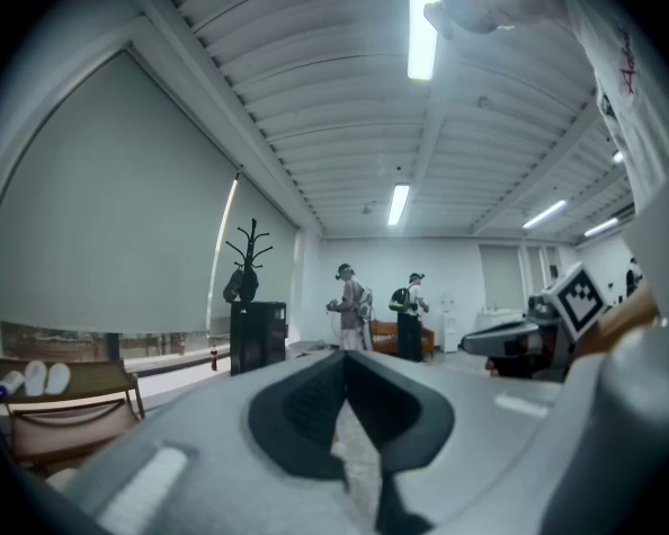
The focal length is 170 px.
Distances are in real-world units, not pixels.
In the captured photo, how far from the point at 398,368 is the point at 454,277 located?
434.7 cm

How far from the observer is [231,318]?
54.06 inches

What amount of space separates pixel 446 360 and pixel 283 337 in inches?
110.31

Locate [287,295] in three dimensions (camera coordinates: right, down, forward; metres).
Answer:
(-0.822, 0.496, 2.903)

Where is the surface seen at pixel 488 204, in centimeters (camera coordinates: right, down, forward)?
(299.5, -123.4, 249.9)

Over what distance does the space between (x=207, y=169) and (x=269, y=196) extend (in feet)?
3.58

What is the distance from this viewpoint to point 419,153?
5.513ft

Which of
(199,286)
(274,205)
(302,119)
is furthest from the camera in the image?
(274,205)

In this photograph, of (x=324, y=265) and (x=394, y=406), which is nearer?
(x=394, y=406)

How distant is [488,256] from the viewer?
3398mm

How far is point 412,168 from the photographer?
201.1cm

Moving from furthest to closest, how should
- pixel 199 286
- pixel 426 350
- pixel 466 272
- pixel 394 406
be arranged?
pixel 466 272, pixel 426 350, pixel 199 286, pixel 394 406

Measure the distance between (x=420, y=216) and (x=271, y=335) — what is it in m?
3.44

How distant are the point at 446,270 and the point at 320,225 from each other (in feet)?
10.23

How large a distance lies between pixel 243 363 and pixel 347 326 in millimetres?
1269

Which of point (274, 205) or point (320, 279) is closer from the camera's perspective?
point (274, 205)

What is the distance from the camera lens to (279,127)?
1.51 meters

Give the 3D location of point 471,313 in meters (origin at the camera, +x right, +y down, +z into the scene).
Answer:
(3.127, 1.066, 3.178)

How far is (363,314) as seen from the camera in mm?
2051

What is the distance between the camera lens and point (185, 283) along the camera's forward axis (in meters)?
1.15

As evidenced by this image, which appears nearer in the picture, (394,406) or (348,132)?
(394,406)

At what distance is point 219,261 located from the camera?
1517mm

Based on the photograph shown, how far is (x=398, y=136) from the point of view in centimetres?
155.6
